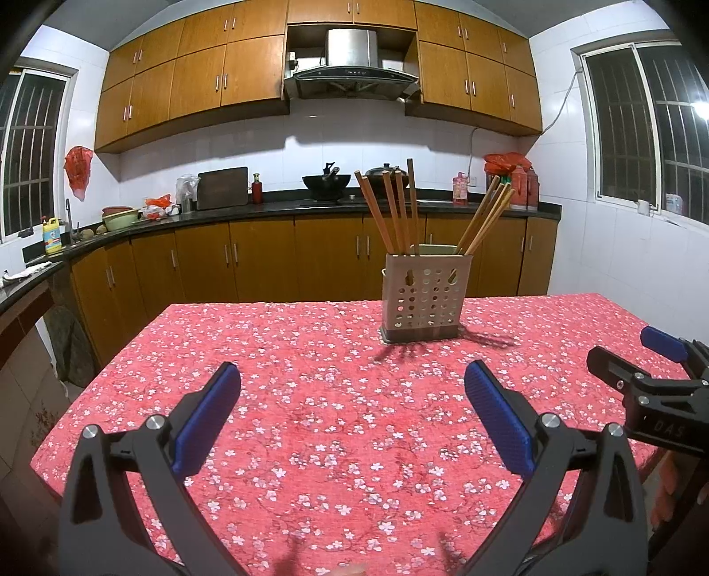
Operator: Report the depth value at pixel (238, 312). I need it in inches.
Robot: Somewhere near 20.6 inches.
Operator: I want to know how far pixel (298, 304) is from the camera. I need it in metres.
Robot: I'd say 0.560 metres.
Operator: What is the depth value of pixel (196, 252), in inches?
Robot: 56.3 inches from the camera.
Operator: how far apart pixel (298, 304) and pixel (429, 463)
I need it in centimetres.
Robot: My estimate is 41.4 centimetres.
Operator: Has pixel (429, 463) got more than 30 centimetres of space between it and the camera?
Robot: no
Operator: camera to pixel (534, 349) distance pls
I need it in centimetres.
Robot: I'd estimate 38.3 centimetres.
